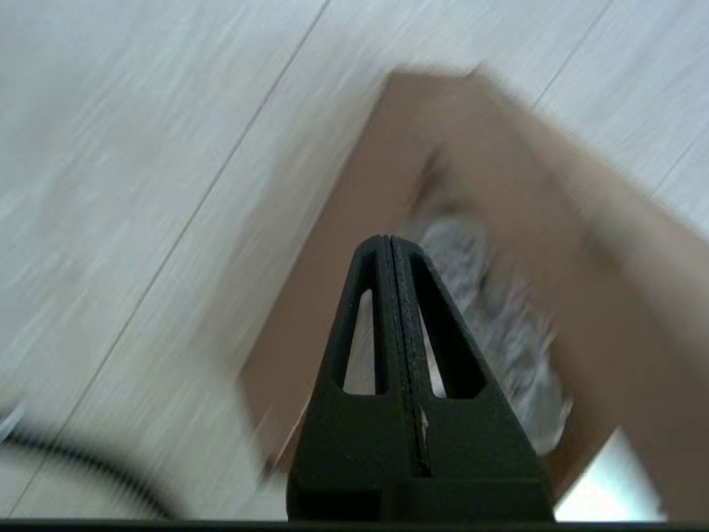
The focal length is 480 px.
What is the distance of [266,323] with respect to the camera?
41.8 centimetres

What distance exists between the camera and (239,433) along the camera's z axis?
1.508ft

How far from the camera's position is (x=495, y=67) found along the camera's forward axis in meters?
0.372

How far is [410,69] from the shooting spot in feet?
1.148

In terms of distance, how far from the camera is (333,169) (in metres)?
0.366

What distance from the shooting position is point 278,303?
0.407 metres
